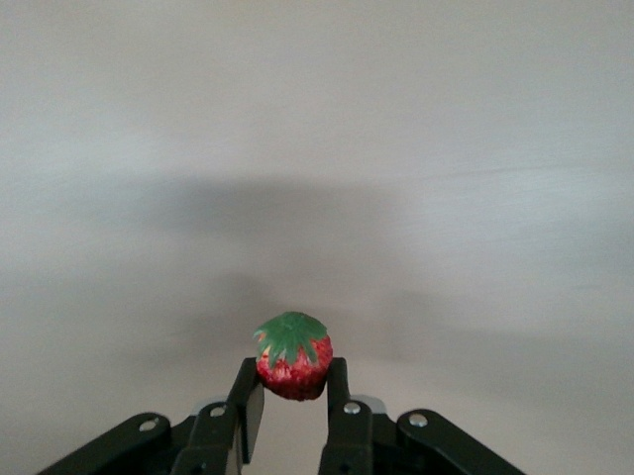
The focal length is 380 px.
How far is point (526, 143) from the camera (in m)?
0.214
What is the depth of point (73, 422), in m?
0.263
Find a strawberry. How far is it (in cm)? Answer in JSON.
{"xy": [293, 340], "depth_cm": 14.4}
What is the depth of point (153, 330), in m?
0.250
